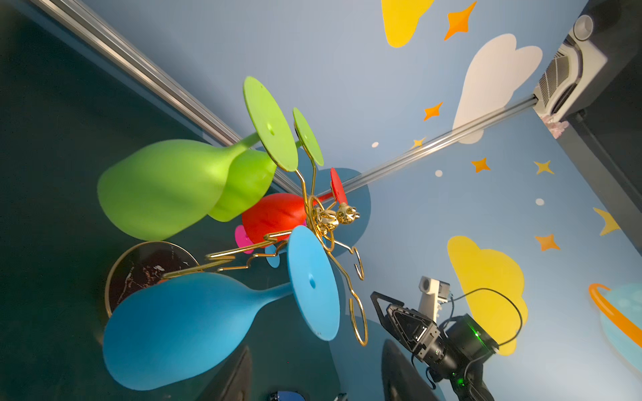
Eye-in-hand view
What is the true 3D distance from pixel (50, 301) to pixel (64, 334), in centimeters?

3.6 cm

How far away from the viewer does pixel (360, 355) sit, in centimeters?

83.7 cm

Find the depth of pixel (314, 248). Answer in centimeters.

17.4 cm

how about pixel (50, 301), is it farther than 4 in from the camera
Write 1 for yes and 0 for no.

1

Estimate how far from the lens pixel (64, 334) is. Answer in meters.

0.242 m

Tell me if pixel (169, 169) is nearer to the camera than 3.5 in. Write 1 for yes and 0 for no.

0

